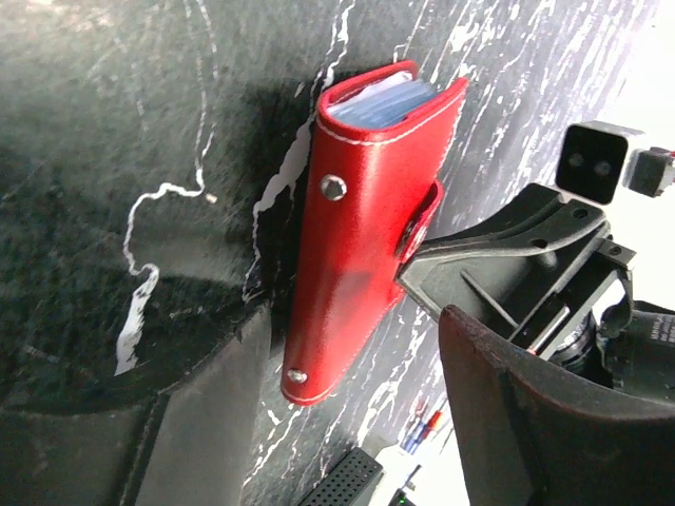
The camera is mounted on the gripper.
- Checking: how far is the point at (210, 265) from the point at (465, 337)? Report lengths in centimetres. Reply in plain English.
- The distance separating the point at (210, 265) and the point at (465, 337) is roughly 6.9 cm.
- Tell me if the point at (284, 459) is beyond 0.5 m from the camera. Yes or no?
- No
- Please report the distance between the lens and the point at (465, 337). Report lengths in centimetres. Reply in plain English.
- Relative to the camera, the point at (465, 337) sits at a depth of 11.0 cm.
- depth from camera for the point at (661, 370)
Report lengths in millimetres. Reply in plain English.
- The point at (661, 370) lies at roughly 251 mm from the camera.
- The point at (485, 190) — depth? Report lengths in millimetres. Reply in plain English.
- The point at (485, 190) sits 311 mm from the camera.
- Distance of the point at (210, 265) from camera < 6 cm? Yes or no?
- No
